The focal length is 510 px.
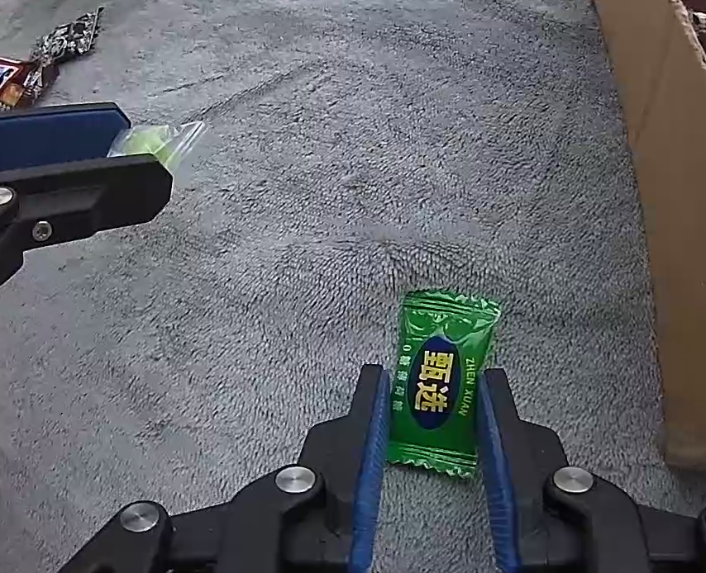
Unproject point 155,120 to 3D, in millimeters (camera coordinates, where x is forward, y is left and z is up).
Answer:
(175, 76, 60)

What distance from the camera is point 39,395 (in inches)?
5.50

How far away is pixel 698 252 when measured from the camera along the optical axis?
9.5cm

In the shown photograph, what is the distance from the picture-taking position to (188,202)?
0.159m

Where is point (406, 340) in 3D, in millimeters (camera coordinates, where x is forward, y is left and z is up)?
(125, -13, -13)

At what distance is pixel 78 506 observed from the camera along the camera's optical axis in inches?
4.90

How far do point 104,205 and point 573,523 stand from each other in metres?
0.119

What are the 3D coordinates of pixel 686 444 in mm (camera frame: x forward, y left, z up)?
(98, -78, -40)

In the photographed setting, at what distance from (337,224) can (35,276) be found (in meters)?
0.111

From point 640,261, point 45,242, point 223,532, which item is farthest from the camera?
point 640,261

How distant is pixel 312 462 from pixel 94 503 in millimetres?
83

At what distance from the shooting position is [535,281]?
0.438 feet

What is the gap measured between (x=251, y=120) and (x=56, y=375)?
0.108 m

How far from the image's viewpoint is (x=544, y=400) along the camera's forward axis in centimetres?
12.2

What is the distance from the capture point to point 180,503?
0.403 feet

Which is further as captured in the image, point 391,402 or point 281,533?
point 391,402

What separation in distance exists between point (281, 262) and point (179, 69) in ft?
0.343

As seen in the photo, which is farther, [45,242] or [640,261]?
[640,261]

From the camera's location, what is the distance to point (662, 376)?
0.116 m

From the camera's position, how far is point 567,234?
139 millimetres

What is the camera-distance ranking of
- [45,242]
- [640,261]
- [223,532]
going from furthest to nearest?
[640,261], [45,242], [223,532]

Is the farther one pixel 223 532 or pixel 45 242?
pixel 45 242

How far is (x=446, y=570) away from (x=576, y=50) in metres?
0.183
